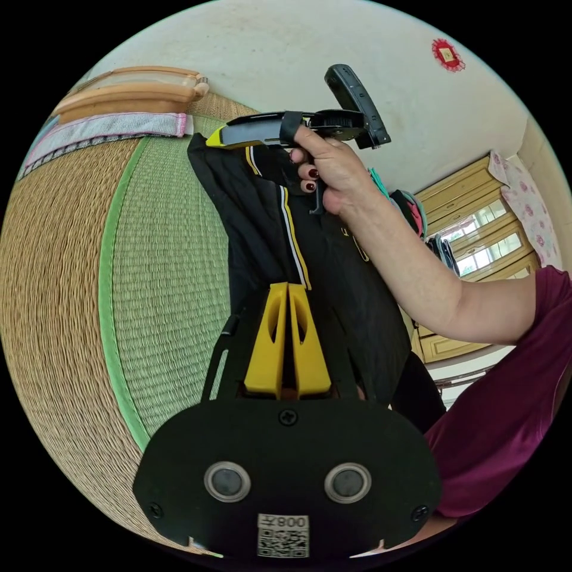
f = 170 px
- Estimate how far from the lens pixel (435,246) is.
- 117.1 cm
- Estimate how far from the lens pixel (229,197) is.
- 20.6 cm
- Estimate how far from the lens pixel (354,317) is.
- 35.8 cm
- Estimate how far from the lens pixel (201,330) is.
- 15.6 cm
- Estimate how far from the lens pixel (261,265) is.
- 21.6 cm
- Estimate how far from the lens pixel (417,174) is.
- 117.6 cm
